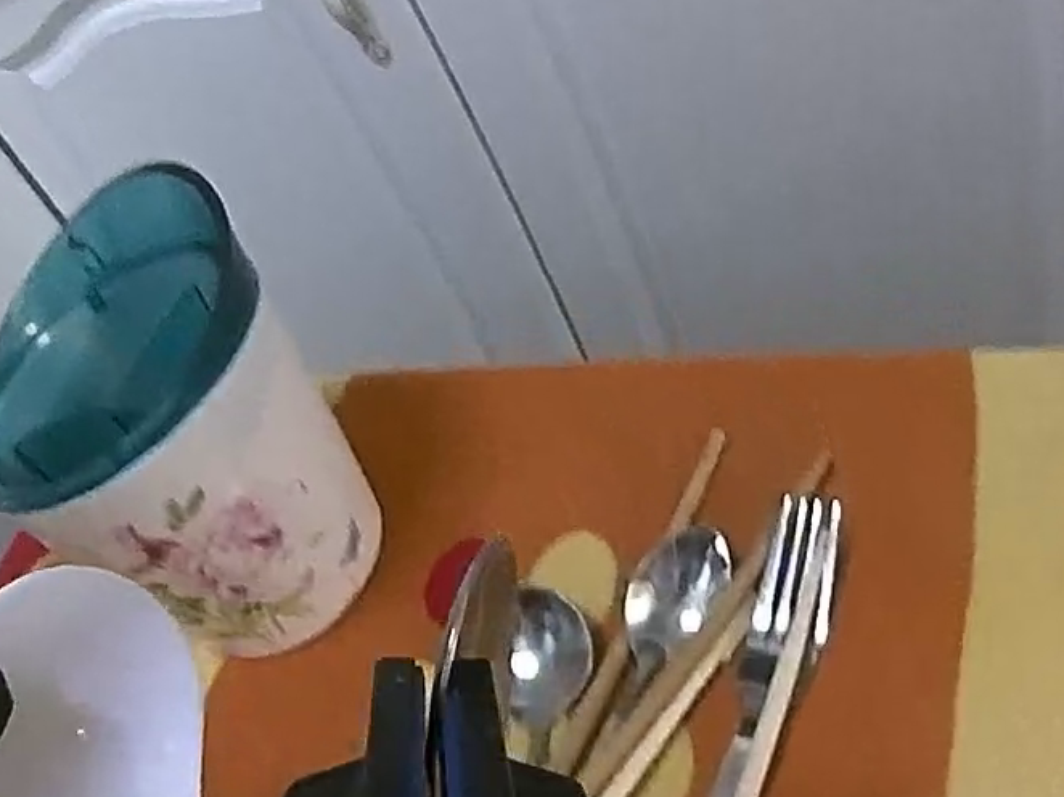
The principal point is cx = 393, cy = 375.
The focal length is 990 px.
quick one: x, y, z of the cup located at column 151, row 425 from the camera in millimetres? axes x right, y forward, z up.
(-72, 273, 4)
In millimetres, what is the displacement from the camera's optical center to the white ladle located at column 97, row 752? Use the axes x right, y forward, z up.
(-65, 195, -66)
